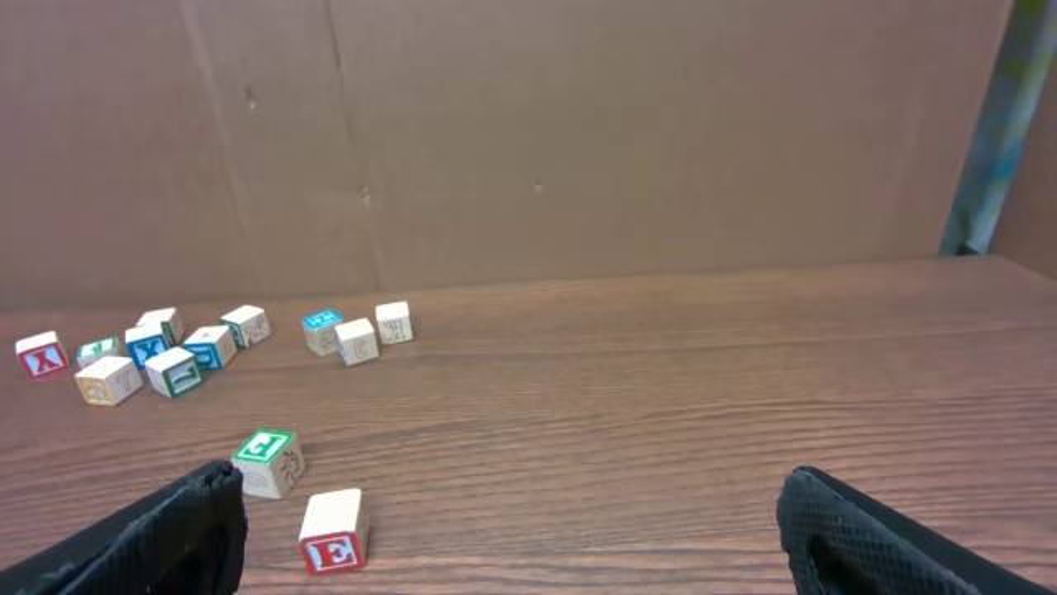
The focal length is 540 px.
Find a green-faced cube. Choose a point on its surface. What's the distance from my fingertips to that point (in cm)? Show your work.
Where the fingertips would meet: at (522, 492), depth ≈ 9.5 cm
Green-faced cube: at (266, 460), depth ≈ 33.6 cm
Ahead = object depth − fingertip depth = 33.6 − 9.5 = 24.1 cm
Right of the fingertips ≈ -16.2 cm
Down from the fingertips ≈ 6.9 cm
Total distance = √(ahead² + right² + down²) = √(24.1² + (-16.2)² + 6.9²) = 29.8 cm
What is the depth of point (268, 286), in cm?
64.1
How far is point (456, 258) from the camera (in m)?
0.623
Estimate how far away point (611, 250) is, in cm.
61.8
